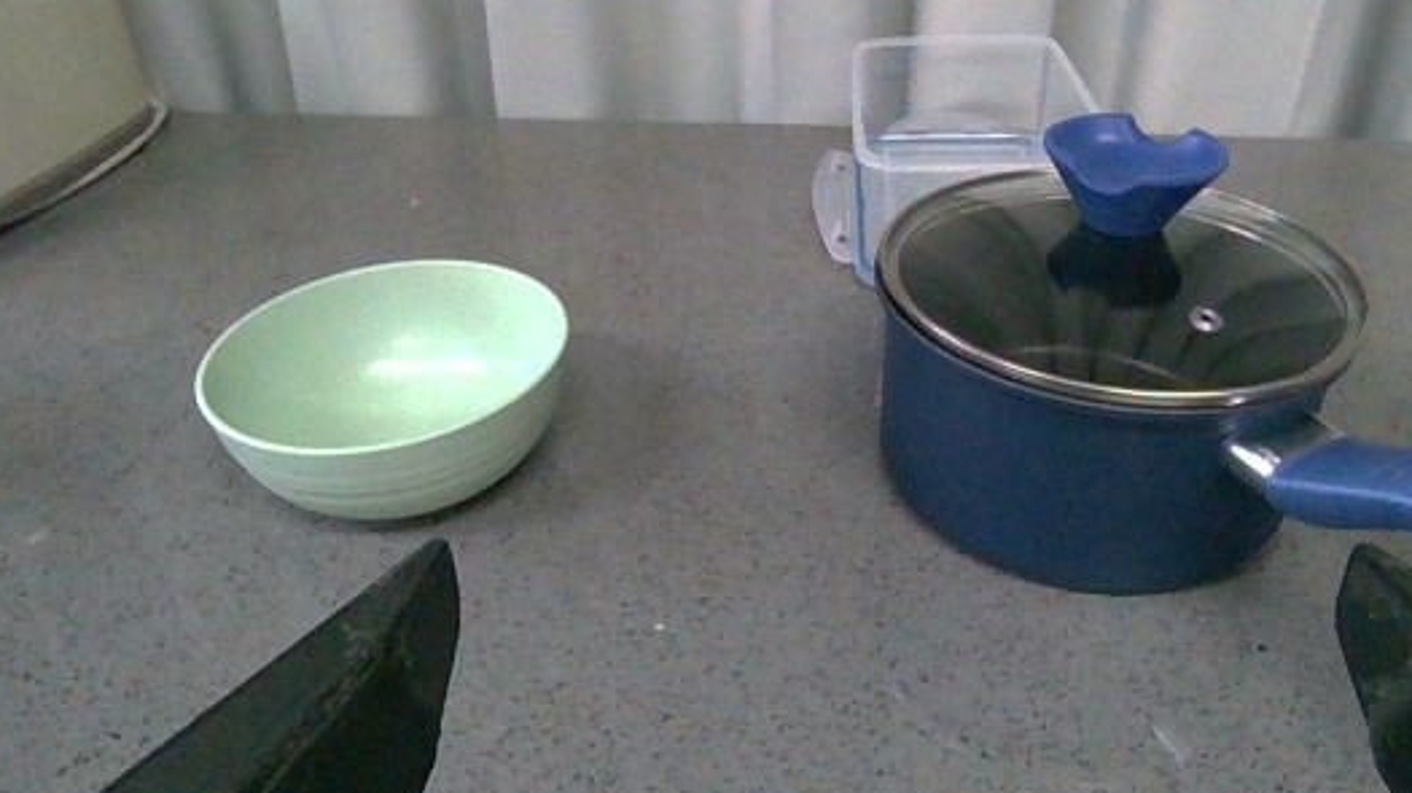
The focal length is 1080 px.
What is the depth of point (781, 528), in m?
0.404
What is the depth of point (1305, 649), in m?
0.353
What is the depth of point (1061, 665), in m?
0.347
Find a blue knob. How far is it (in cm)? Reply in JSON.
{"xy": [1130, 181], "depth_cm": 35.3}
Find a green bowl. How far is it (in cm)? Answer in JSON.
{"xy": [377, 391], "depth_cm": 45.7}
